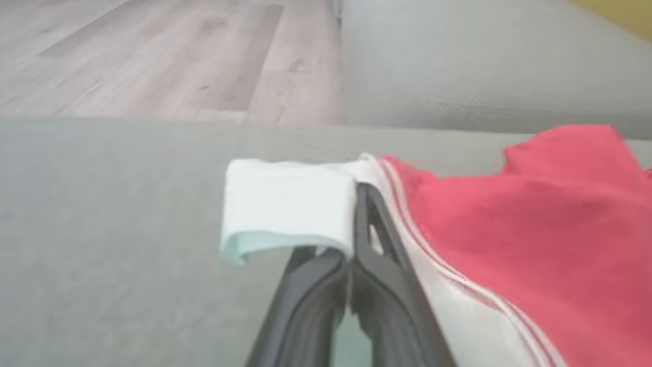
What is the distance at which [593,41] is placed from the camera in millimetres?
708

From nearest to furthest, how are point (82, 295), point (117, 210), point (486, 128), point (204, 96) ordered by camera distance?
point (82, 295) → point (117, 210) → point (486, 128) → point (204, 96)

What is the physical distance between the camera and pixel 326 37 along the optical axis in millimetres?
1798

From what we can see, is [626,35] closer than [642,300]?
No

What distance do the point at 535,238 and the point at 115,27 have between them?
190.2cm

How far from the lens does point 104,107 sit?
1.171 meters

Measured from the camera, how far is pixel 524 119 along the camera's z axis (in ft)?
1.755

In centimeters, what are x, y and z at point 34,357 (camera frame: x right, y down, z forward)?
(-11.9, 7.1, 18.8)

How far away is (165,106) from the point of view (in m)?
1.199

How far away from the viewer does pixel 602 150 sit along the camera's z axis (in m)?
0.284

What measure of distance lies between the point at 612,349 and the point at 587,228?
5.2 centimetres

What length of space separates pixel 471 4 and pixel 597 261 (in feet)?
2.607

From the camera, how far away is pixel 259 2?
7.213 ft

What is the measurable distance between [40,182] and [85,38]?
154.7cm

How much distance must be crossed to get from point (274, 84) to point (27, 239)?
1.158 metres

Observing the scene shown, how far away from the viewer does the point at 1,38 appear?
5.062 ft

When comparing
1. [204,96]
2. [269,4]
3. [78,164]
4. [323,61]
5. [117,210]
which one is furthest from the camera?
[269,4]

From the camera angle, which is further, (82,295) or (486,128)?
(486,128)

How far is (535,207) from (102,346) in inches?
7.68

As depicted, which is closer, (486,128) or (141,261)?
(141,261)

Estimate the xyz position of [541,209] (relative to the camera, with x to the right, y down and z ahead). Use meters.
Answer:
(0.096, 0.012, 0.195)

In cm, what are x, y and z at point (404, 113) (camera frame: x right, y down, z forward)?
(10.2, -9.1, 57.0)

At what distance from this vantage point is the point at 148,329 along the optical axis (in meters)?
0.200
